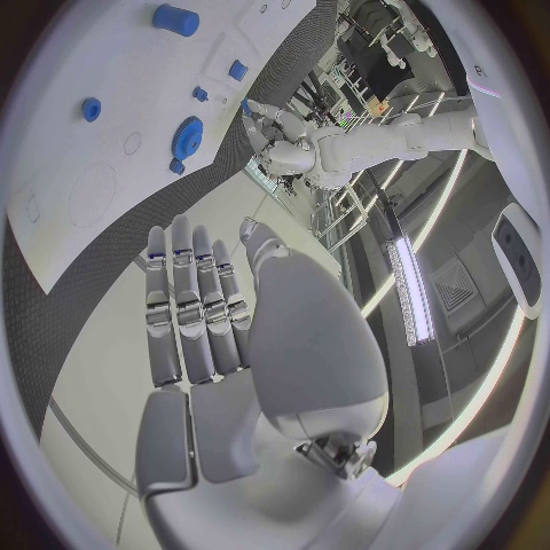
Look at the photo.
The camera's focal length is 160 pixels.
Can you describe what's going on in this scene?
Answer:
A grey robot hand with its fingers extended fills the lower middle of a wide fisheye view. At the upper left is a white work surface with several blue parts on it, including a toothed gear. Another robot arm and hand reach in from the right, with a workshop-like room and bright strip lights behind.
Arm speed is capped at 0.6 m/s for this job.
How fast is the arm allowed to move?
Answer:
The arm may move at up to 0.6 m/s.
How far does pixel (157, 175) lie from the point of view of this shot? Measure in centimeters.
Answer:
17.0
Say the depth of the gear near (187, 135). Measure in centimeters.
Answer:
16.2
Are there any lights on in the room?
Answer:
Yes, bright strip lights
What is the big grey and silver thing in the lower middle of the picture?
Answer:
A robot hand
